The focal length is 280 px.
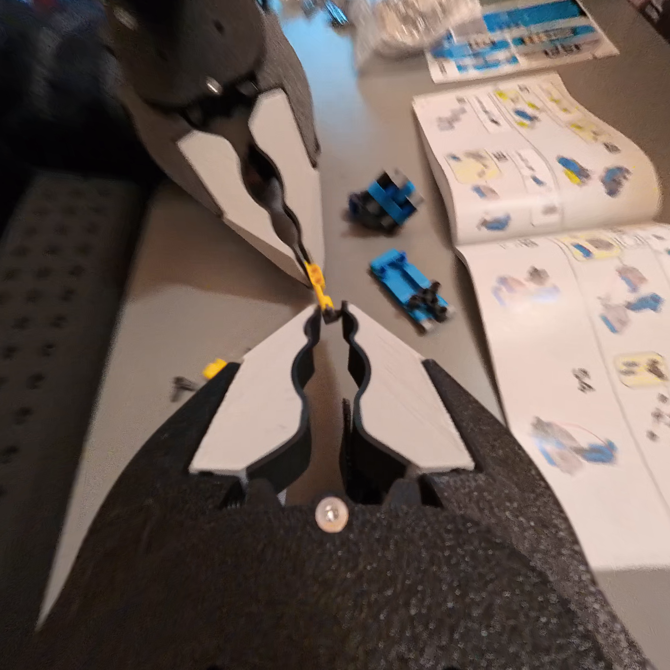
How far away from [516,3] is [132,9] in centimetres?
42.6

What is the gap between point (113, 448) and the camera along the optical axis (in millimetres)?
175

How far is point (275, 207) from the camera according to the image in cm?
24.0

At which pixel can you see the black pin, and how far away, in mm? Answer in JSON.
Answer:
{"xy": [330, 314], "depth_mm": 153}

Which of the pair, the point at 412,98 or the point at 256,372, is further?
the point at 412,98

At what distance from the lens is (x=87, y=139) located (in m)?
0.235

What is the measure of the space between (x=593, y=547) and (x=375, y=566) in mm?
150

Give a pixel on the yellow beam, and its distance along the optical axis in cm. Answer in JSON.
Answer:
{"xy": [316, 284], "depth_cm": 16.4}

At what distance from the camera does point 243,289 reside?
0.212 metres

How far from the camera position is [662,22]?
0.262m

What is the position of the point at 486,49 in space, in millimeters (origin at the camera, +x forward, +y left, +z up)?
(295, -159, 299)

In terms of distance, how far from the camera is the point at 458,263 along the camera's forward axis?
197 mm

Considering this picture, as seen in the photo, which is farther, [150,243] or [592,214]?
[150,243]

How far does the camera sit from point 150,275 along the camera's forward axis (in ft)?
0.751

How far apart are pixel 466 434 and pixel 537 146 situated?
244mm

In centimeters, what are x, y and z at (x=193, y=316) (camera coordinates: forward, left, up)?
(20.8, 10.4, 1.4)

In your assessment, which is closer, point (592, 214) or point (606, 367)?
point (606, 367)

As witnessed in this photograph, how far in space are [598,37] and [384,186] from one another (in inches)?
12.24

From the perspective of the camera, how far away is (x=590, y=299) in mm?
163
